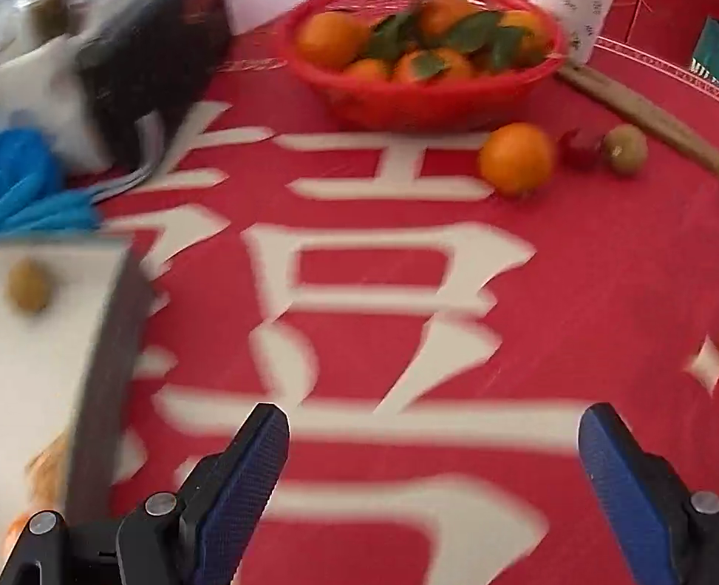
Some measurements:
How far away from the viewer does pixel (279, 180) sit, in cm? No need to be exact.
23 centimetres
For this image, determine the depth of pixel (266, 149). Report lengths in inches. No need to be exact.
10 inches
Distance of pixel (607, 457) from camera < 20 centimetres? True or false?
true
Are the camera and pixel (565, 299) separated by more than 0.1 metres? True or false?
true
